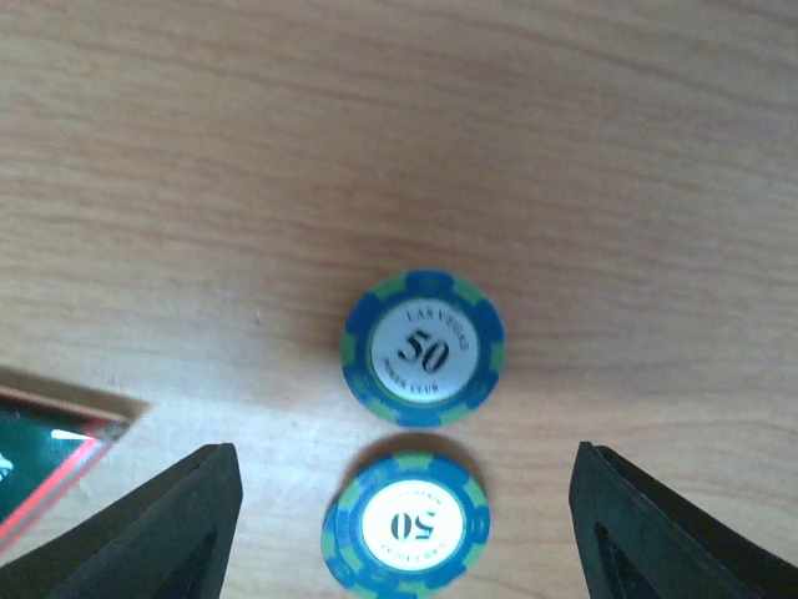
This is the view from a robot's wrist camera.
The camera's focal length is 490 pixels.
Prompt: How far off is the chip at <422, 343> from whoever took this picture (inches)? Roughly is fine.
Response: 5 inches

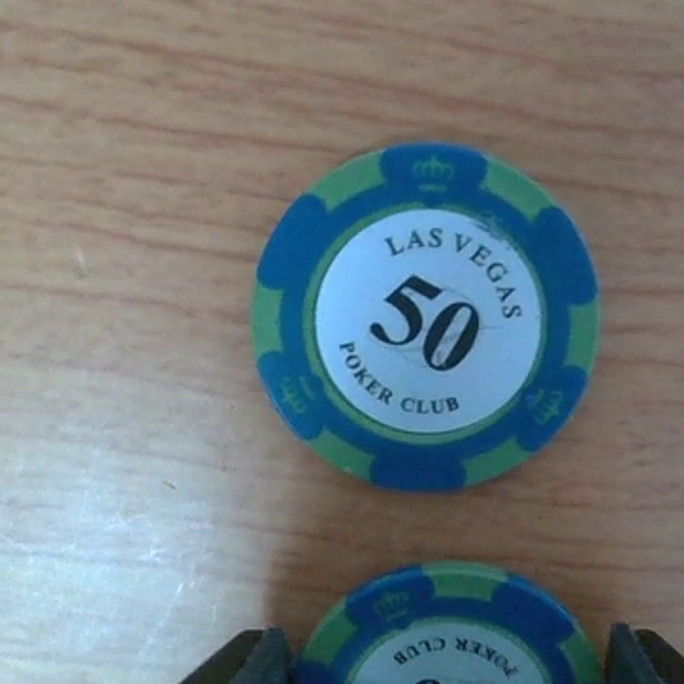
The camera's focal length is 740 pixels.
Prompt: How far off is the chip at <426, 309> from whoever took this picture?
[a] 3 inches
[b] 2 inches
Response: a

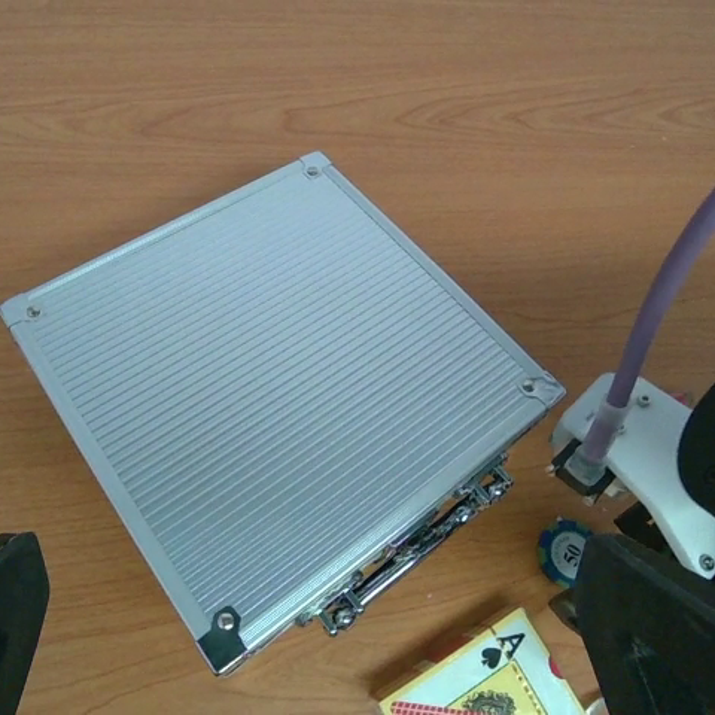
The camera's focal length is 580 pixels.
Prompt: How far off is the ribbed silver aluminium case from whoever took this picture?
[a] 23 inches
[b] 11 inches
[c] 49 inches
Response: b

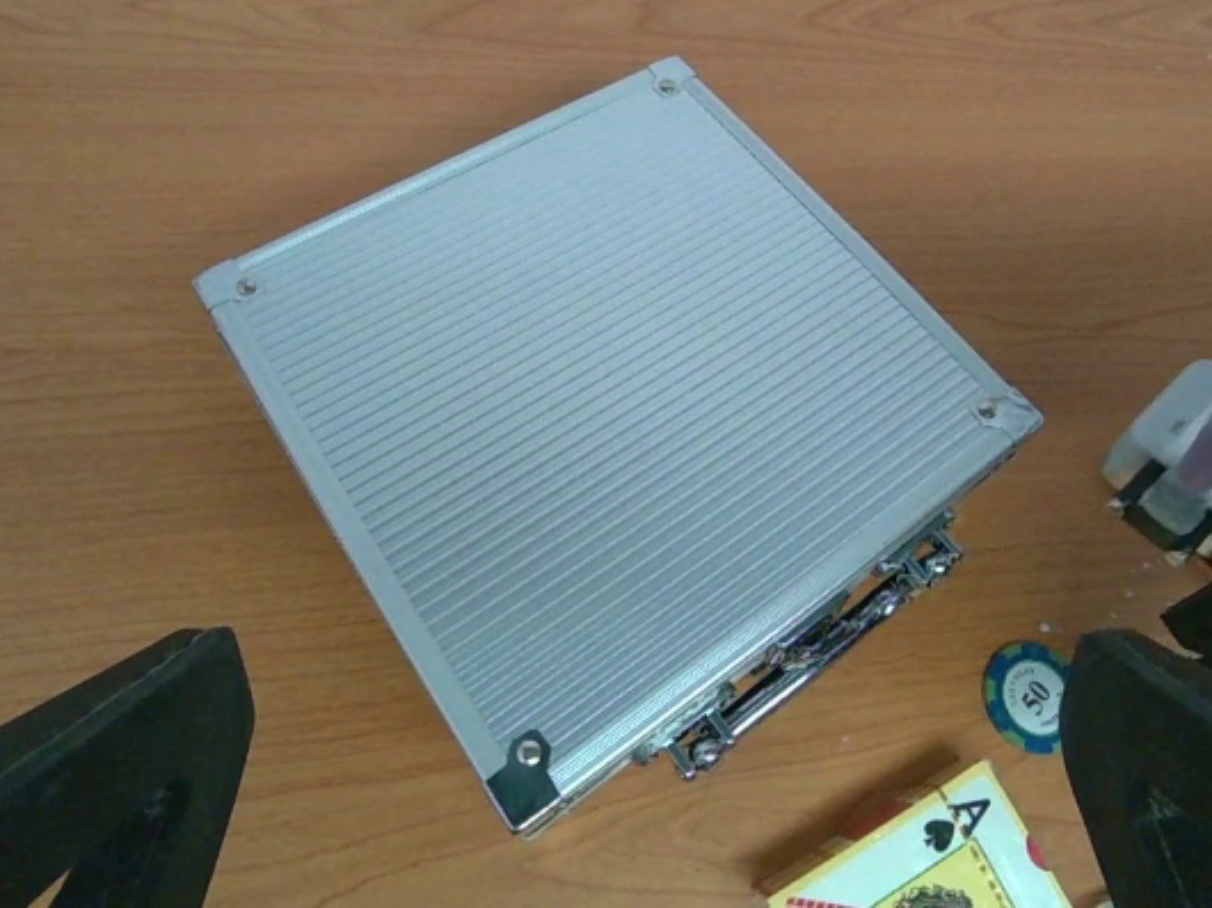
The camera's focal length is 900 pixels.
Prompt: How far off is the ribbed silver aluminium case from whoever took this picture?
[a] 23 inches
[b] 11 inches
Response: b

